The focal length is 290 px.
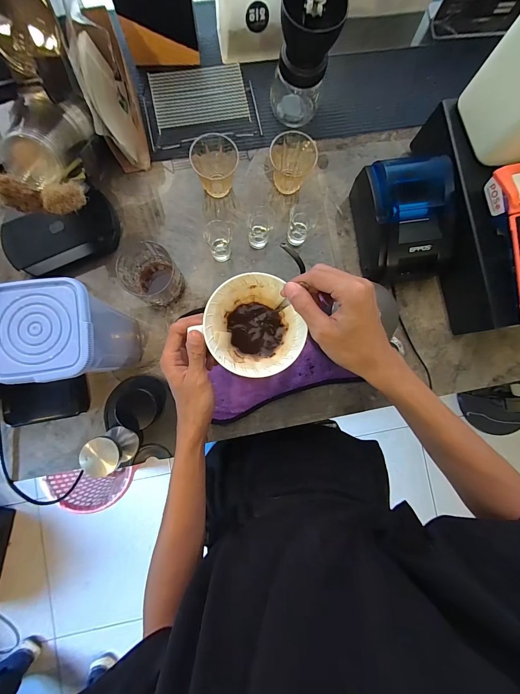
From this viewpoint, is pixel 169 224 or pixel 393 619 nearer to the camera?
pixel 393 619

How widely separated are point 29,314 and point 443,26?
0.87m

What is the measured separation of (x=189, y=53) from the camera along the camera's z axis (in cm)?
51.6

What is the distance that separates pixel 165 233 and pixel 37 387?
12.81 inches

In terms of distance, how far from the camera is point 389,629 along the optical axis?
22.0 centimetres

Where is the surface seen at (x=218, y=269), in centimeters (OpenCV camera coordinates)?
(-7.2, -13.5, 51.1)

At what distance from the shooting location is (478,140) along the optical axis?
0.41m

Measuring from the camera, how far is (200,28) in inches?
20.10

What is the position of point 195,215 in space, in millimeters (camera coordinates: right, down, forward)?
(-115, -234, 517)

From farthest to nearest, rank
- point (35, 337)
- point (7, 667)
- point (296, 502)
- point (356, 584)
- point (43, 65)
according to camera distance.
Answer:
point (7, 667), point (43, 65), point (296, 502), point (35, 337), point (356, 584)

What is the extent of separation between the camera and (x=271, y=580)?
0.862ft

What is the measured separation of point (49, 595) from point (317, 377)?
1662mm

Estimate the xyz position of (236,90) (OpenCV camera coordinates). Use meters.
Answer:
(-0.039, -0.427, 0.485)

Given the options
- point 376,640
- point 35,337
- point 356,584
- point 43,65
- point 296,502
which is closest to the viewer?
point 376,640

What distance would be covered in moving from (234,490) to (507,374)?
20.51 inches

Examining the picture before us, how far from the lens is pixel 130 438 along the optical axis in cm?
45.6

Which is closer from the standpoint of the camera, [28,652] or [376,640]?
[376,640]

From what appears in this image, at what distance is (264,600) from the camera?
245mm

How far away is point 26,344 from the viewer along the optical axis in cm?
30.1

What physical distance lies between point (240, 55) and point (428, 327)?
1.940 feet

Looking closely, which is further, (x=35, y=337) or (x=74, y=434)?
(x=74, y=434)

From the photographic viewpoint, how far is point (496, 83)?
0.37 m

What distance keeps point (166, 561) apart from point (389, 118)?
786mm
